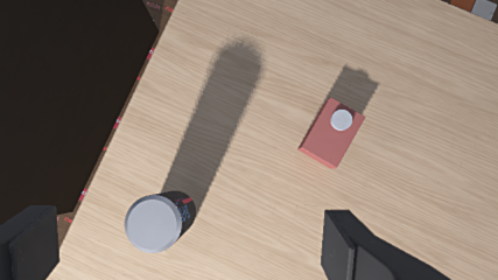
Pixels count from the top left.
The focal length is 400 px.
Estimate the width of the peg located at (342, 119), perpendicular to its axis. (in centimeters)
2.4
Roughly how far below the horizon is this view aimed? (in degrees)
84
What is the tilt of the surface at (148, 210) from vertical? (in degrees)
90
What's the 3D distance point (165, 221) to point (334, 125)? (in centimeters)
22.3
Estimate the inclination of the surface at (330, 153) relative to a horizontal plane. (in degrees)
0
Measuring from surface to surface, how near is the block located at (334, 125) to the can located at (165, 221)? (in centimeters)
14.4
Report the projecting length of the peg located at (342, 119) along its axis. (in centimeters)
0.7
